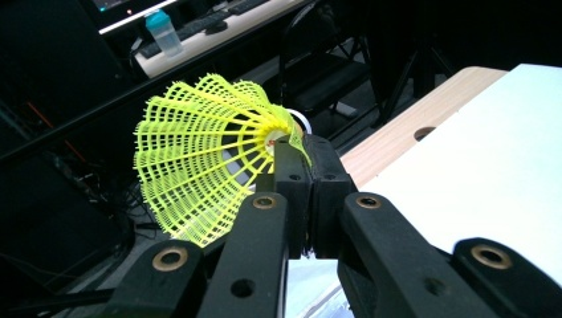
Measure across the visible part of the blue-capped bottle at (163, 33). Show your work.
Physical size: about 8.5 cm
Edges: (154, 38), (174, 29)
Size in pixels = sqrt((174 - 154)^2 + (38 - 29)^2) = 22 px
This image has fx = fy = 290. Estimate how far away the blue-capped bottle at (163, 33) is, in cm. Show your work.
Depth = focal length * physical size / size in pixels = 290 * 8.5 / 22 = 112.0 cm
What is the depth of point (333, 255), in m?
0.086
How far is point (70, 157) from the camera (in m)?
1.561
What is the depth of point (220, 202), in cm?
15.9
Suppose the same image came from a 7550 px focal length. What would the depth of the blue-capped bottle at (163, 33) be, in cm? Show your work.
Depth = focal length * physical size / size in pixels = 7550 * 8.5 / 22 = 2917.0 cm
